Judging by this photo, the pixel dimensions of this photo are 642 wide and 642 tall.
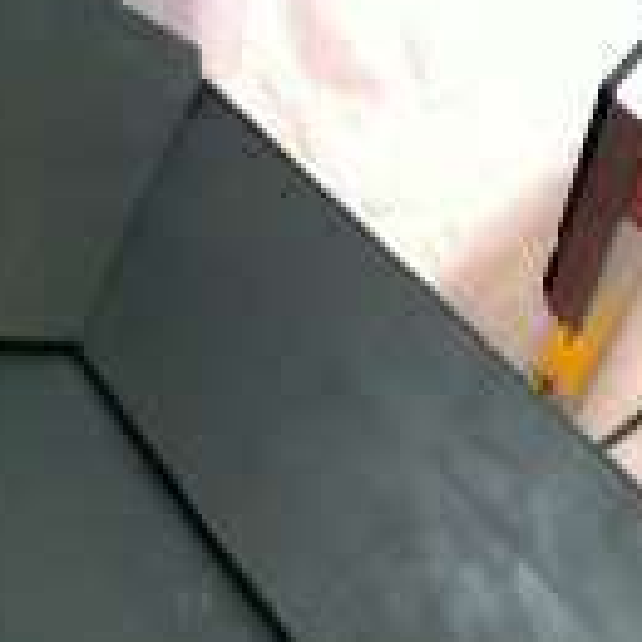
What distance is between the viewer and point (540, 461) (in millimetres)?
487

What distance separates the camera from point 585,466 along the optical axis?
0.484 meters

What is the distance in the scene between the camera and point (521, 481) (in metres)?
0.480

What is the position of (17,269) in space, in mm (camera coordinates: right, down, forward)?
(-195, -25, 502)

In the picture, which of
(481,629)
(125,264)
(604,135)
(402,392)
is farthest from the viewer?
(125,264)

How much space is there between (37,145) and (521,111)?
0.361 m

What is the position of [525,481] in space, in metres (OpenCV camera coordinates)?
(0.127, 0.074, 0.480)

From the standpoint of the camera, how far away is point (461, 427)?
0.499m

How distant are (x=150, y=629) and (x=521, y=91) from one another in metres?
0.407

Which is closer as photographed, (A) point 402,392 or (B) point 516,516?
(B) point 516,516

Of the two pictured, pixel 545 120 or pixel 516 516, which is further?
pixel 545 120

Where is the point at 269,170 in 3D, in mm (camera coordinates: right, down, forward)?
(-41, -90, 610)

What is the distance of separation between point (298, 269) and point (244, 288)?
40 mm

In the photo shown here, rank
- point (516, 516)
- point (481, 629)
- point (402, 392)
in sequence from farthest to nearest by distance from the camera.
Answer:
point (402, 392) → point (516, 516) → point (481, 629)

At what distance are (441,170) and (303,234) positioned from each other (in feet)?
0.431

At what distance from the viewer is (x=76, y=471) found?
0.454m

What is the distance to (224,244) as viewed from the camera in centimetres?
57.5

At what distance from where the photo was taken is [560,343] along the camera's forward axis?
567 millimetres

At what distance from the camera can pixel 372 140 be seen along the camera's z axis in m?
0.666

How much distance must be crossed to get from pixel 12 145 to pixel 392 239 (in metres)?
0.295

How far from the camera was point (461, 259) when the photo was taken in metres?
0.613

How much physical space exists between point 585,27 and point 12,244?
1.428 feet

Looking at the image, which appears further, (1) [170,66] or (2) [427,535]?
(1) [170,66]
